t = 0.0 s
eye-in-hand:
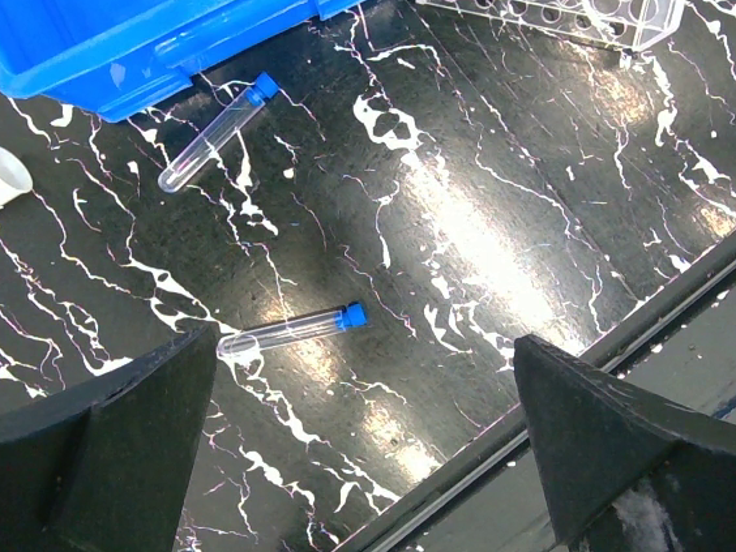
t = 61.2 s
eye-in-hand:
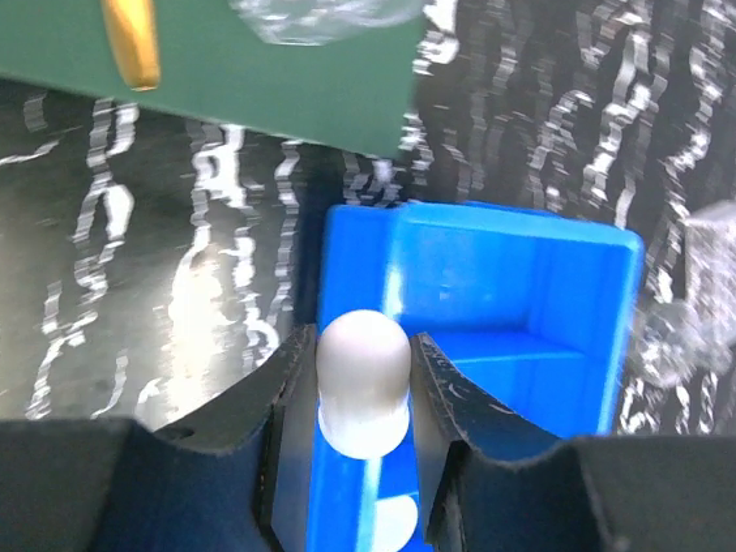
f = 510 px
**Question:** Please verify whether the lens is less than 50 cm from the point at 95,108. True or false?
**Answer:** True

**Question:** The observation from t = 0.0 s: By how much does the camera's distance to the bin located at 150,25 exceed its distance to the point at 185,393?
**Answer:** Roughly 8.3 cm

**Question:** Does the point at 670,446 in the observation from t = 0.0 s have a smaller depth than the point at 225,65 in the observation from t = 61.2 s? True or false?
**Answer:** True

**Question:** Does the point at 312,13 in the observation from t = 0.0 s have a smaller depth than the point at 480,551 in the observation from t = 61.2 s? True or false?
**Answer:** False

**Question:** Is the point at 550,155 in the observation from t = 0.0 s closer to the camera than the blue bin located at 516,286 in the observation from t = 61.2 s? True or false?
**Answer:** True

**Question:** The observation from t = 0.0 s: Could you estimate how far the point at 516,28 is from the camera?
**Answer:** Roughly 28.5 cm

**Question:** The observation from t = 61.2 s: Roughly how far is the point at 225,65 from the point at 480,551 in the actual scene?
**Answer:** Roughly 27.6 cm

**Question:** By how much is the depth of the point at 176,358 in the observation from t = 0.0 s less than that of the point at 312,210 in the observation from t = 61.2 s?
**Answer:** 20.0 cm

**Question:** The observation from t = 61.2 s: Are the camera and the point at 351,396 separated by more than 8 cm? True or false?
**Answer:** True

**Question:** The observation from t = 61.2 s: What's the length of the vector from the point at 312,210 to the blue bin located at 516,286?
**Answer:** Roughly 18.3 cm

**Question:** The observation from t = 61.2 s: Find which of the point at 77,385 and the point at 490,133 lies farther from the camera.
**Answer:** The point at 490,133

